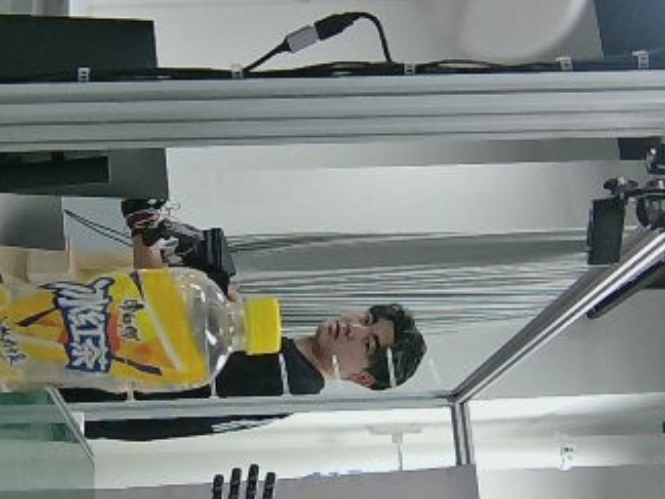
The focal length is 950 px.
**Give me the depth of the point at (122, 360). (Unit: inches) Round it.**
19 inches

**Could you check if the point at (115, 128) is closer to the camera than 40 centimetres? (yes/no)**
No

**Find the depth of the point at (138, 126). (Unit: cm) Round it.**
84 centimetres

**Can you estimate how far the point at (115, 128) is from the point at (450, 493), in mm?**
1285 millimetres

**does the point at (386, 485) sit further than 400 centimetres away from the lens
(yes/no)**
No

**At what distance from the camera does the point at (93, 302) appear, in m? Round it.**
0.49 metres

